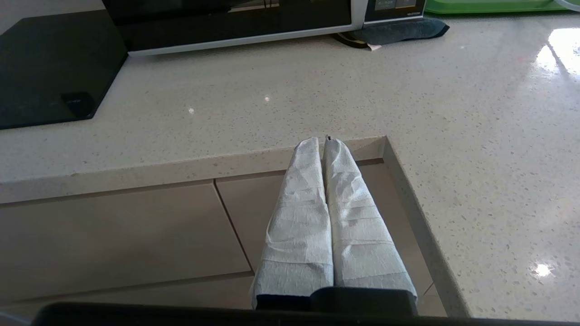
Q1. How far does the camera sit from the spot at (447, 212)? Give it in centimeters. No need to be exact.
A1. about 28 centimeters

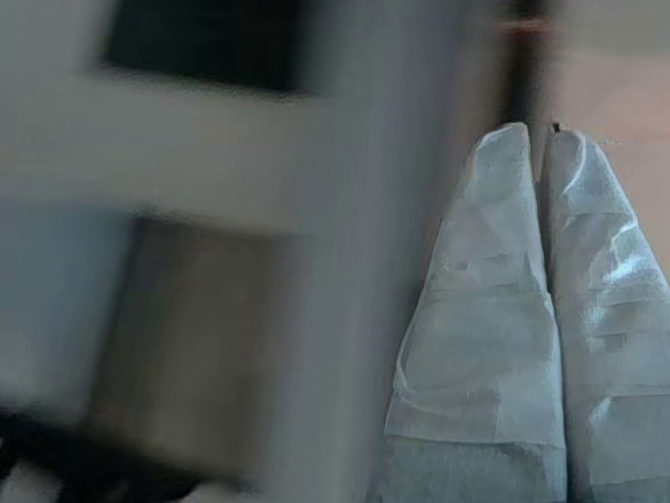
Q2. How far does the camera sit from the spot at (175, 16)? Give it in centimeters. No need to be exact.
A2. about 58 centimeters

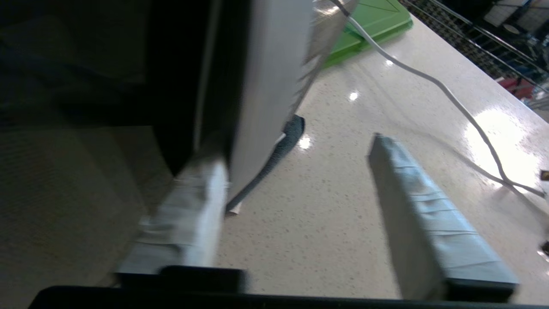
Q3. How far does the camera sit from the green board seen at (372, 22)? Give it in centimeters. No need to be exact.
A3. about 48 centimeters

